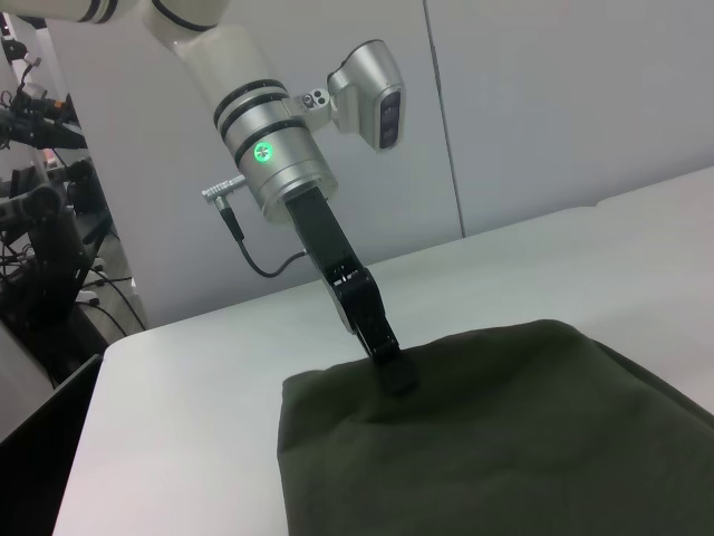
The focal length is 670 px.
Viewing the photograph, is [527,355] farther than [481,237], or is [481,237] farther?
[481,237]

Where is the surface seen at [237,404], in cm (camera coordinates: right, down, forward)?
(-10.0, 10.7, 53.7)

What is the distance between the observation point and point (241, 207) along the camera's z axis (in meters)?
0.798

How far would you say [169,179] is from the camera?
772 millimetres

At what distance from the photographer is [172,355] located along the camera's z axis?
0.665 metres

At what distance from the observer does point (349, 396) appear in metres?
0.451

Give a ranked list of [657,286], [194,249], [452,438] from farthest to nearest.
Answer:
[194,249]
[657,286]
[452,438]

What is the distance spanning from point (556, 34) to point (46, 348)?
67.15 inches

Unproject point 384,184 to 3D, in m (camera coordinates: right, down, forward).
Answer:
(0.025, -0.104, 0.828)

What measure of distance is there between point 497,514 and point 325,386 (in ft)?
0.503

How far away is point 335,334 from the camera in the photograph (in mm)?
630

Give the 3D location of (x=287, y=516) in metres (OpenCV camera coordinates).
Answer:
(-0.042, 0.137, 0.379)

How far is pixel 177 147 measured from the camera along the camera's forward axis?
76.5cm

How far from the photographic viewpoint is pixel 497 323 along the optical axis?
1.887ft

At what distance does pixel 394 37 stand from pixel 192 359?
1.405ft

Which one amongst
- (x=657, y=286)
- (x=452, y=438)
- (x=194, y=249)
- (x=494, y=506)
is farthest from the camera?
(x=194, y=249)

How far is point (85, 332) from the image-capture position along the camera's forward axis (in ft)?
6.574

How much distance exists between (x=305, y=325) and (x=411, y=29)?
1.217ft

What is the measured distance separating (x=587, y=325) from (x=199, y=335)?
1.266 ft

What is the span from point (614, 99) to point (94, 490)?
736mm

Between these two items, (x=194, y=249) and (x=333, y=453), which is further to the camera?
(x=194, y=249)

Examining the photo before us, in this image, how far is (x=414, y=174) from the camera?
0.833m

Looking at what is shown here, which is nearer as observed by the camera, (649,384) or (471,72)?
(649,384)
